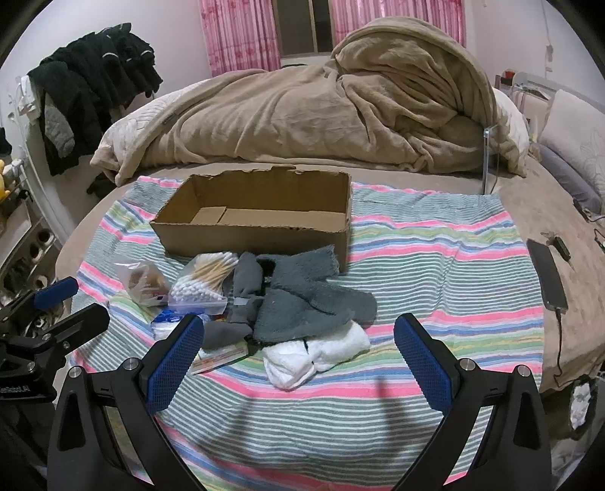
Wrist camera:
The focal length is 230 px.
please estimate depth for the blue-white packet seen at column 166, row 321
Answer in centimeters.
18.6 cm
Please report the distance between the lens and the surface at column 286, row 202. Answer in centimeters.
34.6 cm
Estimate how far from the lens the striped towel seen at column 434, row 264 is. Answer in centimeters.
24.5 cm
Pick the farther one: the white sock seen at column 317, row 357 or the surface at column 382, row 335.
the surface at column 382, row 335
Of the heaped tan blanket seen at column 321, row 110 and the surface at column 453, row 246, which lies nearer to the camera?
the surface at column 453, row 246
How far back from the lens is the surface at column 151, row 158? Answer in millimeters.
597 mm
